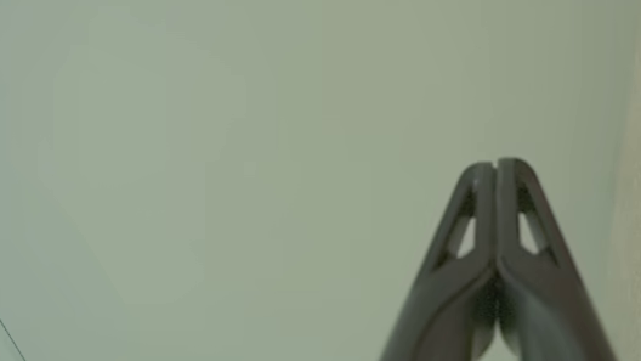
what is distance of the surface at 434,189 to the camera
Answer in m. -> 0.830
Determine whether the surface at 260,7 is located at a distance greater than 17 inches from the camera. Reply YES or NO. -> YES
